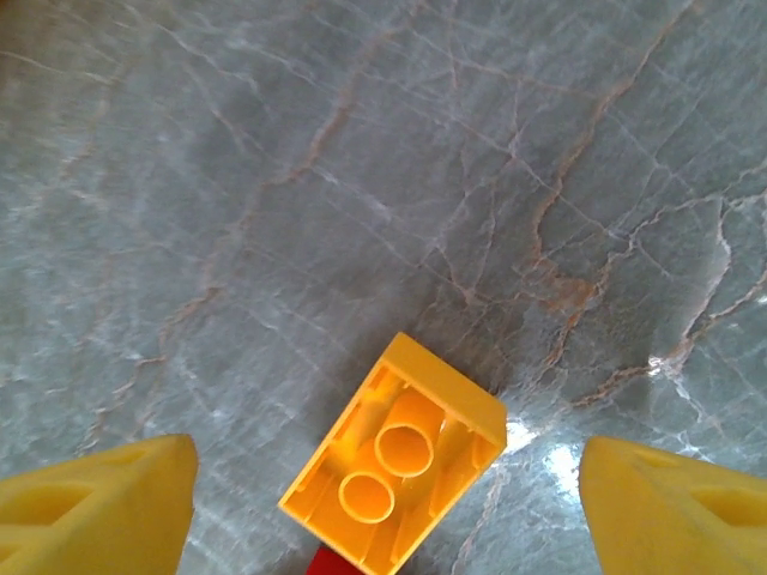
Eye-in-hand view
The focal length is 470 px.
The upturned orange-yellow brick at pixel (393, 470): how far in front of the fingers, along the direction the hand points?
around 0.006 meters

